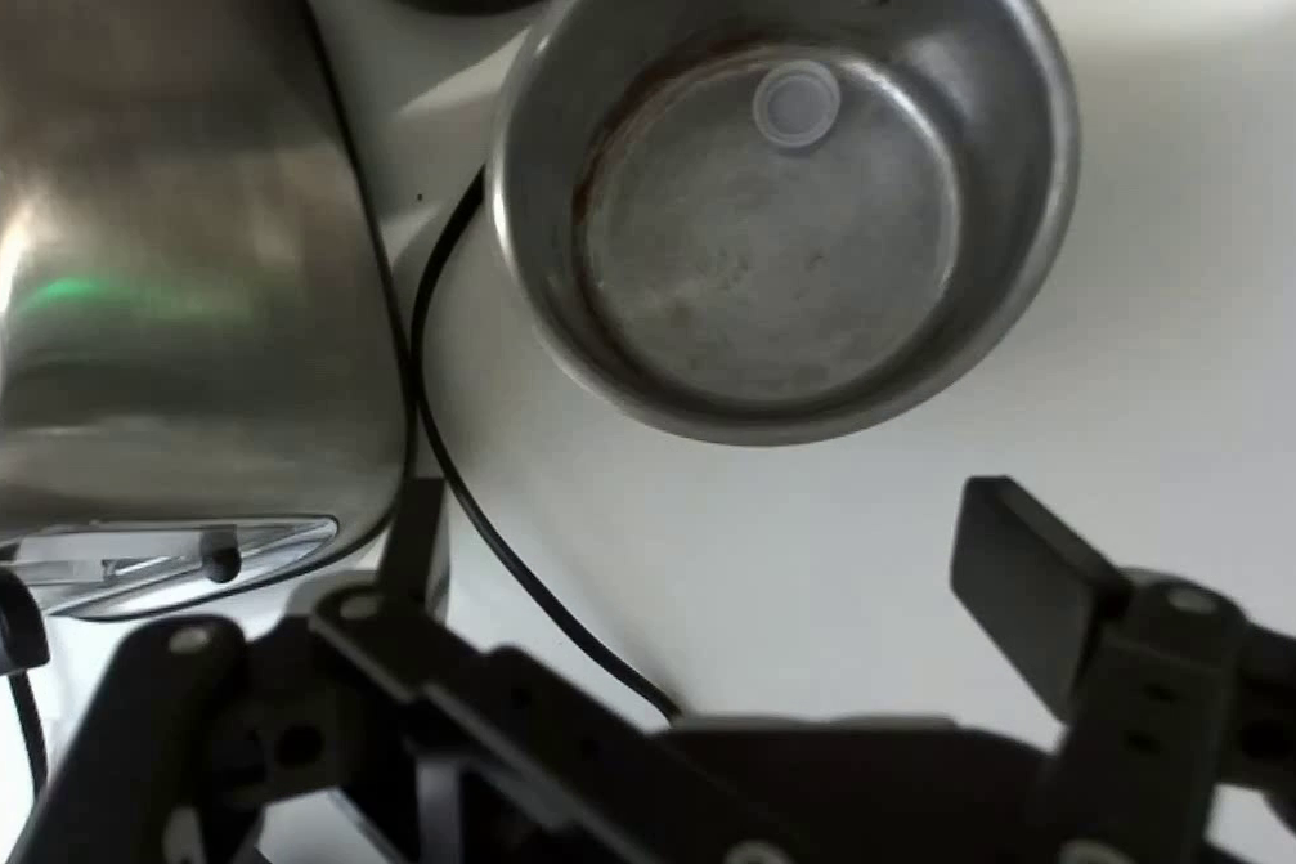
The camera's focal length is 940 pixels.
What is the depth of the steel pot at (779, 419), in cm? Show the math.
True span: about 15.0 cm
Edge pixels: (493, 191), (1073, 191)
Apparent span = 1073 - 493 = 580 px
Distance from the camera = focal length * true span / apparent span = 940 * 15.0 / 580 = 24.3 cm
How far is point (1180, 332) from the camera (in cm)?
29.1
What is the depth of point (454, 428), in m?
0.356
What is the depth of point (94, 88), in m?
0.235
